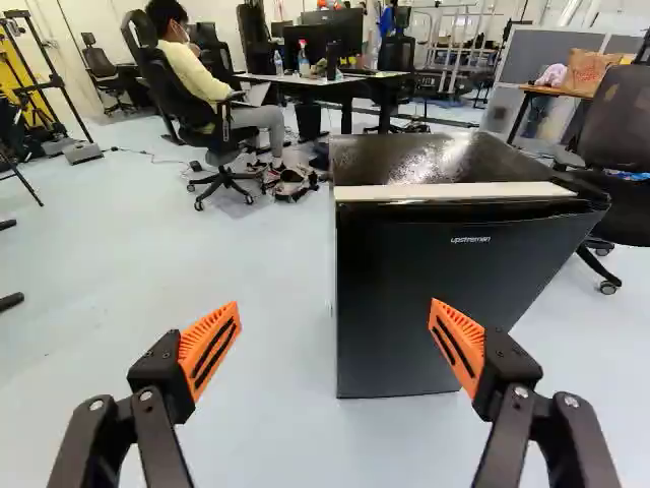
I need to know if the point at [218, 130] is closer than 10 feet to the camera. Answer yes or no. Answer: yes
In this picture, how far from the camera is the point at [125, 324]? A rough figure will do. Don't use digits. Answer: four feet
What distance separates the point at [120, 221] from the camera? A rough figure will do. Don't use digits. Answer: six feet
